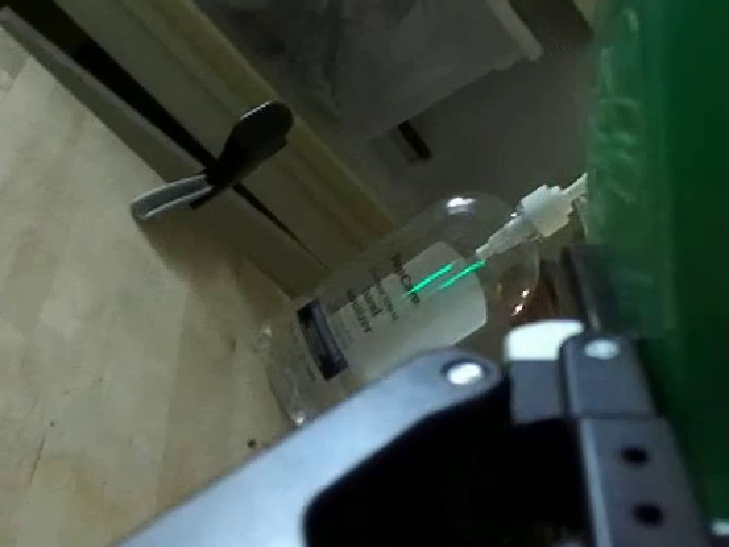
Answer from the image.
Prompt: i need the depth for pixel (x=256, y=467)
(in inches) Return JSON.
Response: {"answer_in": 4.2}

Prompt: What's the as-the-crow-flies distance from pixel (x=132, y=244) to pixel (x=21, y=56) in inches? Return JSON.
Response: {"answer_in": 5.7}

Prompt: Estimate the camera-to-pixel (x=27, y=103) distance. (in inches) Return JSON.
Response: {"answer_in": 24.2}

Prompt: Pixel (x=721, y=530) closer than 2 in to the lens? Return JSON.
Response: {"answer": false}

